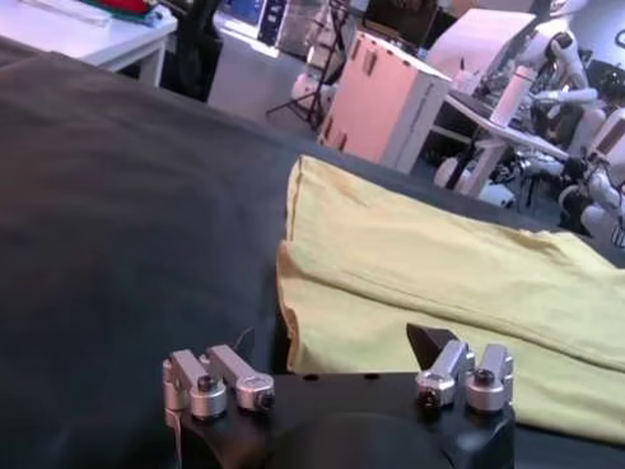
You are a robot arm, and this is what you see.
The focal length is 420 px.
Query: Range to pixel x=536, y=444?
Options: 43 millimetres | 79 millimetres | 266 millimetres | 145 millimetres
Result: 266 millimetres
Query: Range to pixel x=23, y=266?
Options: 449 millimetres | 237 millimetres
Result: 237 millimetres
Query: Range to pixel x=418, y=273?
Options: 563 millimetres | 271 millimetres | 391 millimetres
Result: 391 millimetres
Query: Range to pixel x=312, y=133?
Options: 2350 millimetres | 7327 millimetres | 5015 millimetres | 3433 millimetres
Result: 3433 millimetres
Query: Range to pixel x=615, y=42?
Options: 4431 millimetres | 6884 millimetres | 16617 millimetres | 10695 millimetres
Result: 6884 millimetres
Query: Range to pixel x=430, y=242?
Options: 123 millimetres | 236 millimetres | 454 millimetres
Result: 454 millimetres
